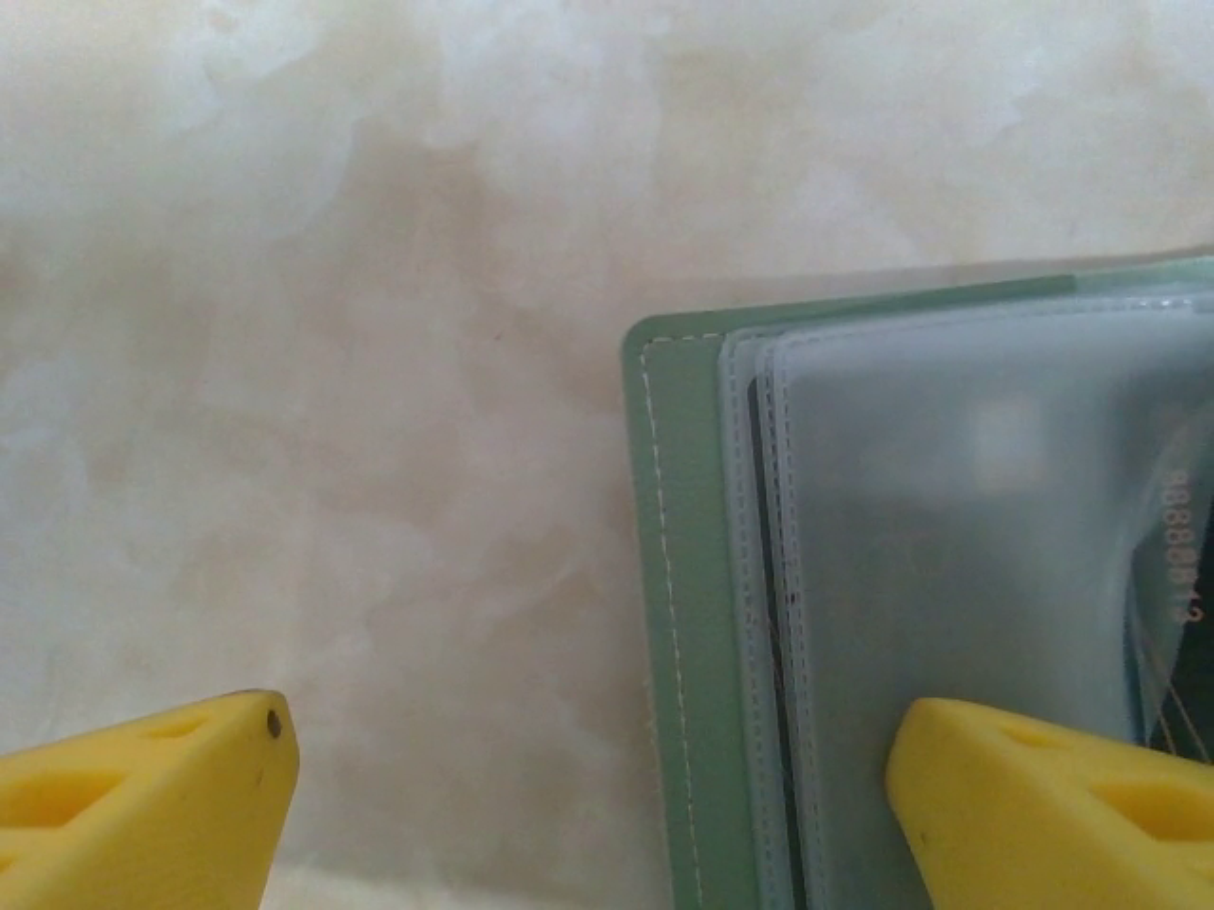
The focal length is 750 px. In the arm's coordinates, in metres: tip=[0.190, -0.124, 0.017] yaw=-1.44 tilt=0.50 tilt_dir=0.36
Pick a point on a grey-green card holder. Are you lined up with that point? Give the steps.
Grey-green card holder: pixel (680, 626)
Going straight down, the gripper lands at: (611, 705)
Error right in the image ~ 0.010 m
Error up in the image ~ 0.014 m
Image right, in the arm's axes = (cos(yaw), sin(yaw)) = (cos(-1.44), sin(-1.44)) = (0.130, -0.991)
Image up, in the arm's axes = (-sin(yaw), cos(yaw)) = (0.991, 0.130)
Move = error right * image right + error up * image up = 0.010 * (0.130, -0.991) + 0.014 * (0.991, 0.130) = (0.015, -0.008) m
Target = tip + move = (0.190, -0.124) + (0.015, -0.008) = (0.205, -0.132) m
Distance to move = sqrt(0.015**2 + (-0.008)**2) = 0.017 m
Lined up (within 0.02 m)? 0.017 < 0.02, so yes
